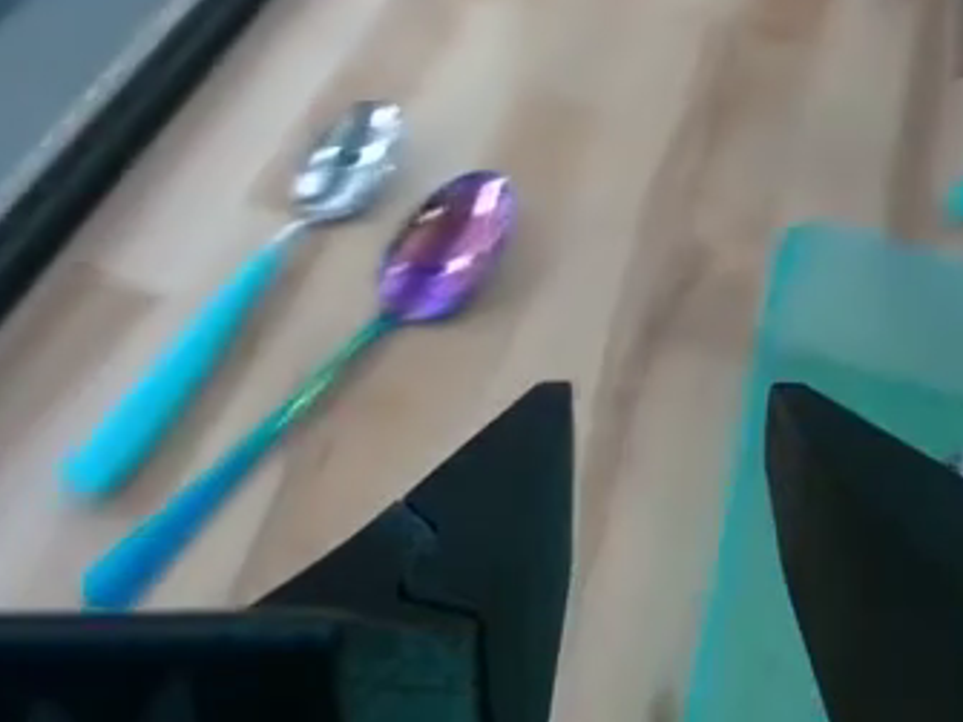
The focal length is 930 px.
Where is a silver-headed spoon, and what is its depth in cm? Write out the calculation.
Pixel: (346, 165)
Edges: (88, 499), (394, 107)
Size in the image = √((394 - 88)² + (499 - 107)²) = 497 px
Actual size ≈ 19.1 cm
Depth = focal length × actual size / size in the image = 930 × 19.1 / 497 = 35.7 cm
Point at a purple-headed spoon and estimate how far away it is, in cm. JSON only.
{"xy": [444, 248], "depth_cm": 36.3}
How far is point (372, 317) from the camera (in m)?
0.365
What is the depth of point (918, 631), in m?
0.068
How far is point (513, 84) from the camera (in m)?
0.443
